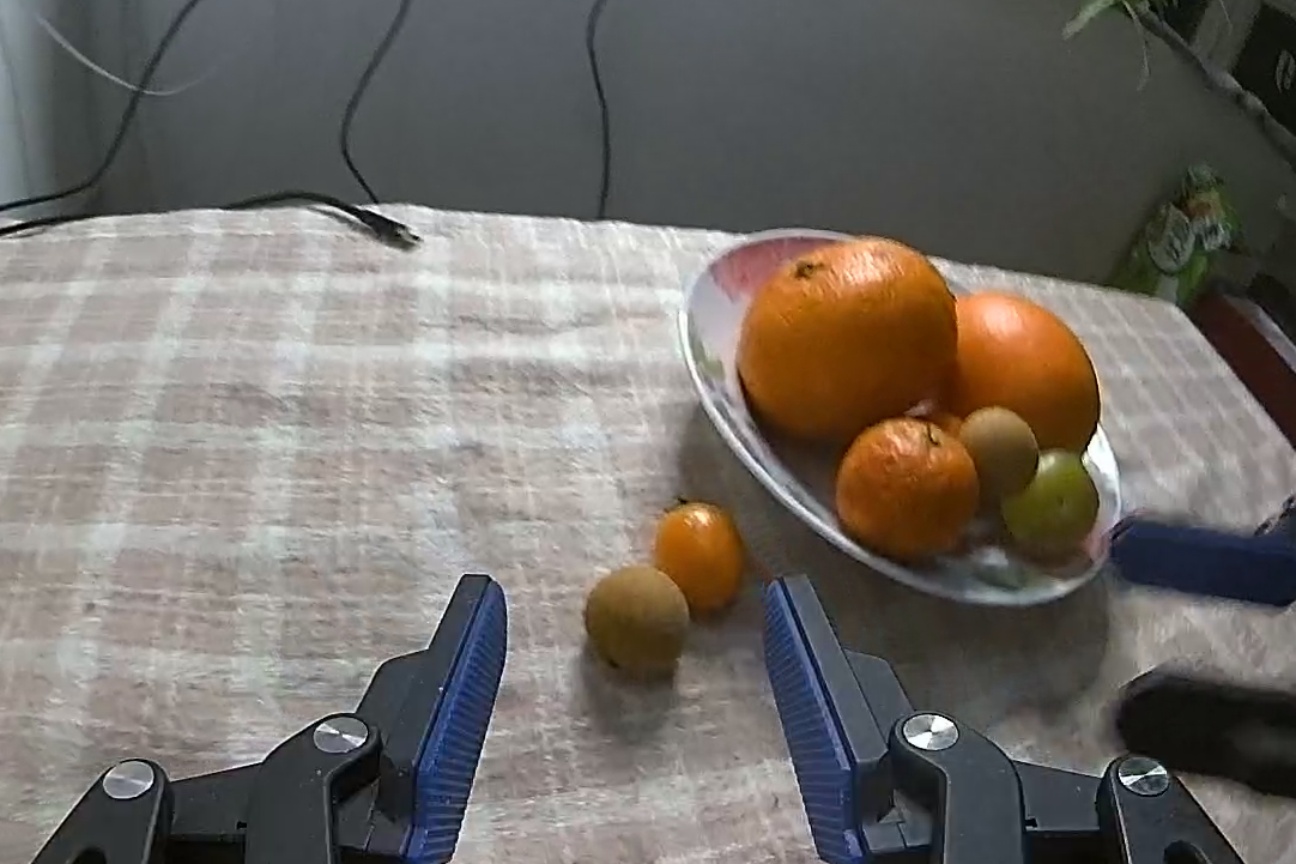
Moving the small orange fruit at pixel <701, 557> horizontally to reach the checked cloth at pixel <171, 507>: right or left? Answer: left
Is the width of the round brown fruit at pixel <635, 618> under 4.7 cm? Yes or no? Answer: Yes.
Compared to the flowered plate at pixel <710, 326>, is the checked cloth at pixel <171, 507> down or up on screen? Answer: down
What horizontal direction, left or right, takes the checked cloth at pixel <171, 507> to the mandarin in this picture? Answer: right
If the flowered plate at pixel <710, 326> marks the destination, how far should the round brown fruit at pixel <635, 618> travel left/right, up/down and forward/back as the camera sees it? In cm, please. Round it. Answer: right 3; up 8; forward 8
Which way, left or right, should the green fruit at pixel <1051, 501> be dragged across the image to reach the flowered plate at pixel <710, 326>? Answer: left
